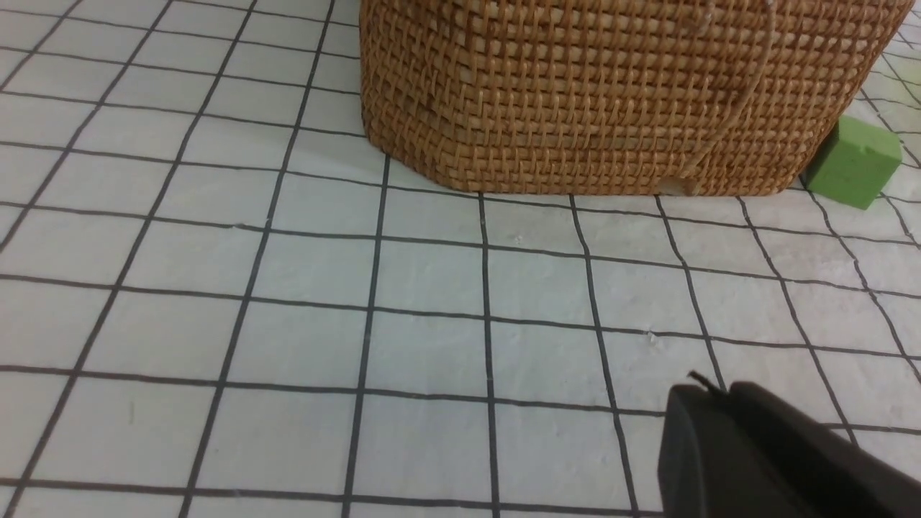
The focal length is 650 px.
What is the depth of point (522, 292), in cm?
29.0
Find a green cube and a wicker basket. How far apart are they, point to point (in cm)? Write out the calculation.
Green cube: at (855, 164), depth ≈ 36.6 cm
Wicker basket: at (535, 96), depth ≈ 30.0 cm
Offset across the image ≈ 18.7 cm
Depth offset = 36.6 - 30.0 = 6.6 cm
Total distance = √(offset across the image² + depth offset²) = √(18.7² + 6.6²) = 19.8 cm
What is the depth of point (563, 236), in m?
0.323
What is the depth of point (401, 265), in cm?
29.1
